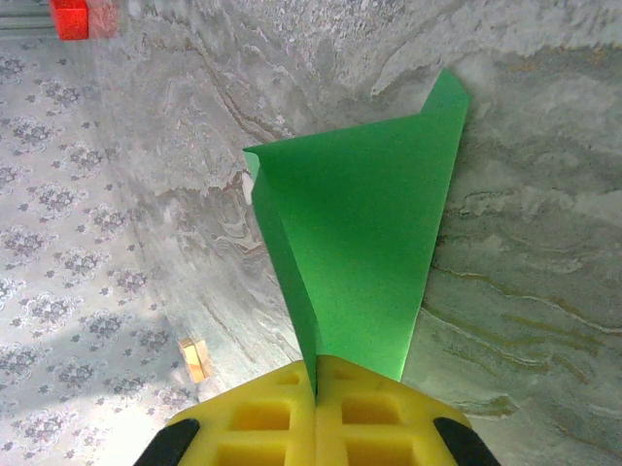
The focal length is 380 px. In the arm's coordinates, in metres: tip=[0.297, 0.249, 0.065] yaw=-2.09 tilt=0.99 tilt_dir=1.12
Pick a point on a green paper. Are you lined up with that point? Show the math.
Green paper: pixel (348, 201)
Spot straight below the gripper: (447, 303)
Gap right in the picture ≈ -0.016 m
Gap up in the picture ≈ 0.036 m
Picture right, in the arm's axes = (cos(yaw), sin(yaw)) = (cos(-2.09), sin(-2.09)) = (-0.496, -0.868)
Picture up, in the arm's axes = (-sin(yaw), cos(yaw)) = (0.868, -0.496)
Move = gap right · picture right + gap up · picture up = -0.016 · (-0.496, -0.868) + 0.036 · (0.868, -0.496) = (0.039, -0.004) m
Target = tip + move = (0.297, 0.249) + (0.039, -0.004) = (0.336, 0.245) m
Length of the move = √(0.039² + (-0.004)²) = 0.039 m
Lined up (within 0.02 m)? 0.039 ≥ 0.02, so no
